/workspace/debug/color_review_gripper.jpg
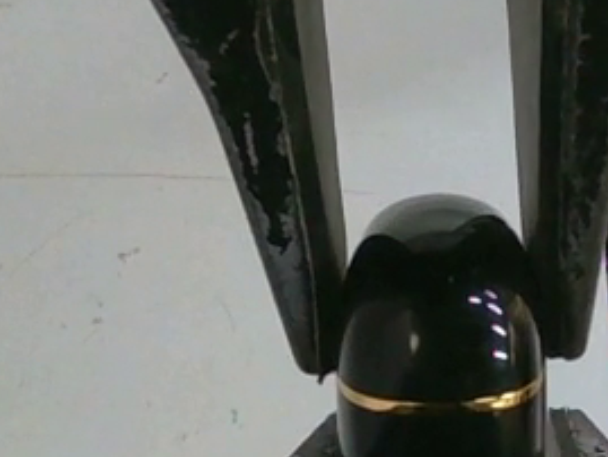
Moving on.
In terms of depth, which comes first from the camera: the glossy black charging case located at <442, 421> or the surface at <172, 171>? glossy black charging case located at <442, 421>
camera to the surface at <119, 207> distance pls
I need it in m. 0.366
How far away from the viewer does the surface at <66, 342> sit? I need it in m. 0.348
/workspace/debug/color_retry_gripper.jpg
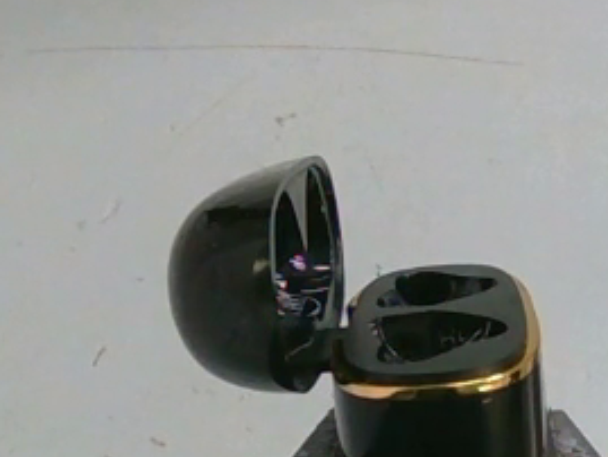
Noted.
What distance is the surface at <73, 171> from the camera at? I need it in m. 0.378
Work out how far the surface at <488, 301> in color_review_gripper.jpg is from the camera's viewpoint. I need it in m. 0.099
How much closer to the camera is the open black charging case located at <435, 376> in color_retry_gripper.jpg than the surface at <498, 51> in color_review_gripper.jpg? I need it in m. 0.311
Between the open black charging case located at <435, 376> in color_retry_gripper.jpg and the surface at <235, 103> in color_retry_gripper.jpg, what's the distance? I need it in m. 0.294
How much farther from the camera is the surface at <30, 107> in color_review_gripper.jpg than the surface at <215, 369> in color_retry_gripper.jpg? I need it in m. 0.265
